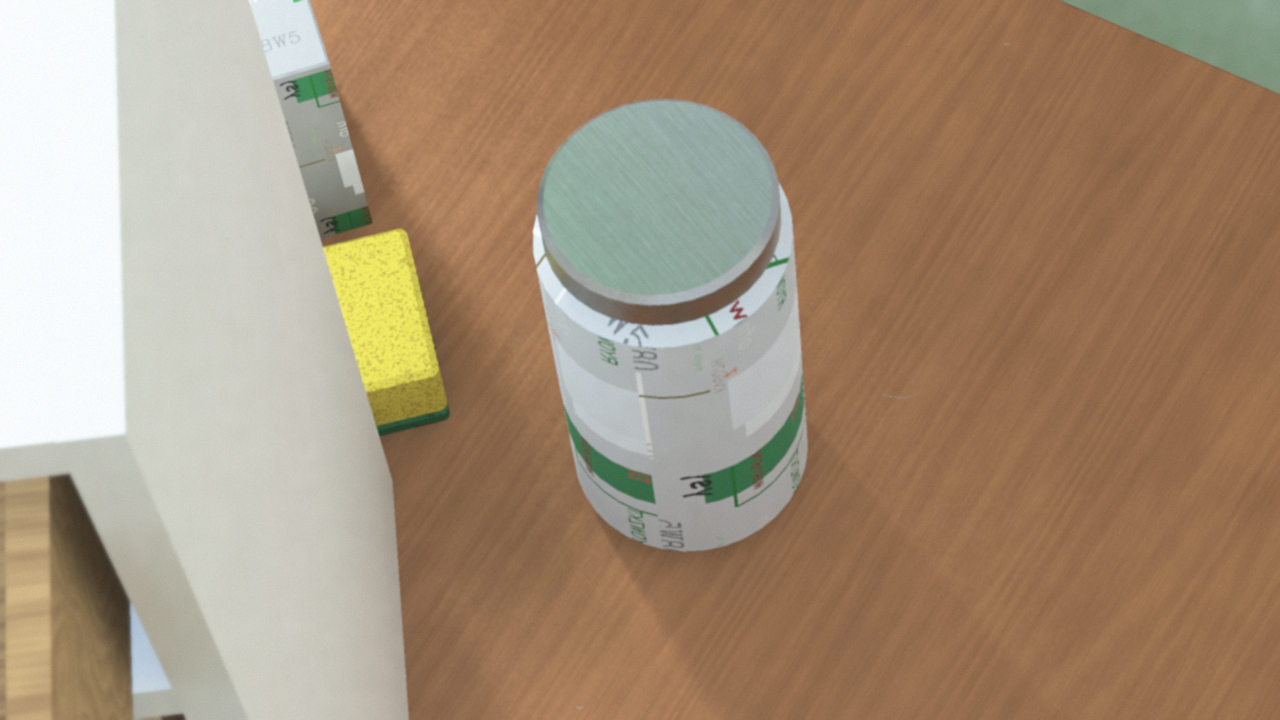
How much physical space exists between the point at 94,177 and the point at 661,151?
34.4 centimetres

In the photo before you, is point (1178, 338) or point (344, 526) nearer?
point (344, 526)

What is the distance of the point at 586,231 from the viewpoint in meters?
0.935

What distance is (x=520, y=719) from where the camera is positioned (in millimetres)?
1030

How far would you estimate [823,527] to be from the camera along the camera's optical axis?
1.054 m

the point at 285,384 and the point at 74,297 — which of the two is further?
the point at 285,384

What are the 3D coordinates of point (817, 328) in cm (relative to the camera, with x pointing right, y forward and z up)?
(5.6, 108.9, 1.0)

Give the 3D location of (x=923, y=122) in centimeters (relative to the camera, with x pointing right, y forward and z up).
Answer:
(9.3, 112.4, 7.8)

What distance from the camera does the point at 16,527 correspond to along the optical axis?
0.620 m

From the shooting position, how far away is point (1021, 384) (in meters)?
1.073

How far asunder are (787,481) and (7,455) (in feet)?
1.548

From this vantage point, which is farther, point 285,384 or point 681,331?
point 681,331

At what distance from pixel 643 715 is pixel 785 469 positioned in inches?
3.35

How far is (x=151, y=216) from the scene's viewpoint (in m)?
0.652

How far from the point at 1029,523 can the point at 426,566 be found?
18.6cm

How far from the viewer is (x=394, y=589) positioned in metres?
1.037

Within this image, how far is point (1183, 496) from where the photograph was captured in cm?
105.0
